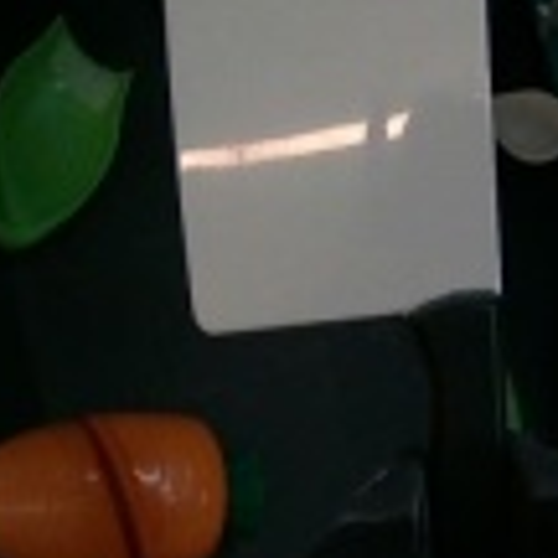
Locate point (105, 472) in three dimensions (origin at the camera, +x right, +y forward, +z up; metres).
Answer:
(-0.045, 0.221, -0.038)

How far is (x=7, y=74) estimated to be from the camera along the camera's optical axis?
262mm

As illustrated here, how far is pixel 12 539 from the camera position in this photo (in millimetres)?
214

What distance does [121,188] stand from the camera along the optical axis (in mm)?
272

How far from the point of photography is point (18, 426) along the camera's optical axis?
0.244 meters

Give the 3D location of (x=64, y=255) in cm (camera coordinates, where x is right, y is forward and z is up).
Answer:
(-6.3, 26.1, 0.5)

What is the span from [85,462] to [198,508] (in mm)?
31

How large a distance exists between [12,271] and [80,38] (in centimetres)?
6.2

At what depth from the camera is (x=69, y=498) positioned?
0.713 feet

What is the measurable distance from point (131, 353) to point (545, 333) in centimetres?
15.7

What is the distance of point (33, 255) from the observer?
25.9 cm

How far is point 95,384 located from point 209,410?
0.034m

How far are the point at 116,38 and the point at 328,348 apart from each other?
102 mm

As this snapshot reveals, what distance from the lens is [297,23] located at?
0.370 ft

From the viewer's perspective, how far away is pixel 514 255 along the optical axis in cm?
31.4

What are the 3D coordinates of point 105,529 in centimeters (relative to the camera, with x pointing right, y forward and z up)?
(-4.4, 21.9, -4.9)

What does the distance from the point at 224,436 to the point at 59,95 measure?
0.091 metres

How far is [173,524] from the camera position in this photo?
227 millimetres
